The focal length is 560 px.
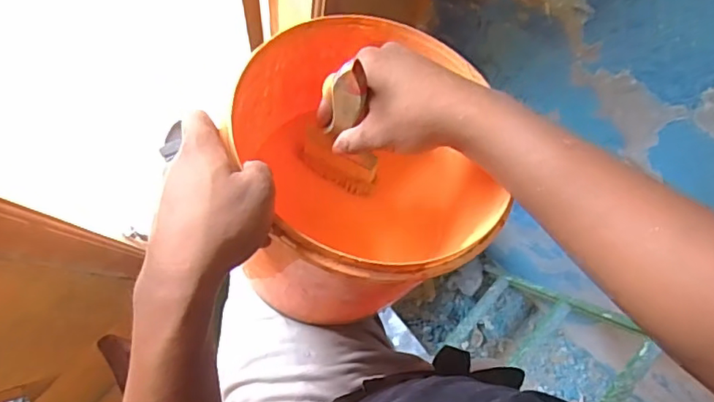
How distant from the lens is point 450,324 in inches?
73.98

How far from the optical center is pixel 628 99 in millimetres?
872

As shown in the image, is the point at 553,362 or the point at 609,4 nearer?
the point at 609,4

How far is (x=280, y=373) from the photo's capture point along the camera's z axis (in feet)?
1.588

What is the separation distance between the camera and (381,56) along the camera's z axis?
0.397m

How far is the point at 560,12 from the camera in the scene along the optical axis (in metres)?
0.840

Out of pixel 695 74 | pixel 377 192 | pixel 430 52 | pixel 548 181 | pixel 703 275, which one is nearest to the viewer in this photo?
pixel 703 275

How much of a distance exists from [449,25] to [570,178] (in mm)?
796

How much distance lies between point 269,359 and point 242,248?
210 mm

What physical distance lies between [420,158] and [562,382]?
65.00 inches

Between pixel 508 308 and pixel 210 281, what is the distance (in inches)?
69.19

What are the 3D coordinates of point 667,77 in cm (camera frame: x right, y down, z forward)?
(43.1, -17.0, 78.1)

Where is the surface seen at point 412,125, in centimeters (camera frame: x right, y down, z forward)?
(3.8, -5.2, 38.7)

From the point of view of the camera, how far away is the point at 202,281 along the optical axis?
0.980 feet

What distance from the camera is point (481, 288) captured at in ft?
6.125

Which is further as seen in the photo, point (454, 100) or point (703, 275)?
point (454, 100)

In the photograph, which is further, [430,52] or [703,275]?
[430,52]

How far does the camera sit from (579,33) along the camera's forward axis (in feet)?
2.756

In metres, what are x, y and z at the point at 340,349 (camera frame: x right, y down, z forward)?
(-0.016, 0.138, 0.510)

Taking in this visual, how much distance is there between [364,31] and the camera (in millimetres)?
468

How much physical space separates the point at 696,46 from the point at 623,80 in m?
0.140

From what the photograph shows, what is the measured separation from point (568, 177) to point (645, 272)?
0.071 m

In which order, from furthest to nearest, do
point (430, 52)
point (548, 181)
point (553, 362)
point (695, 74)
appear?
point (553, 362)
point (695, 74)
point (430, 52)
point (548, 181)
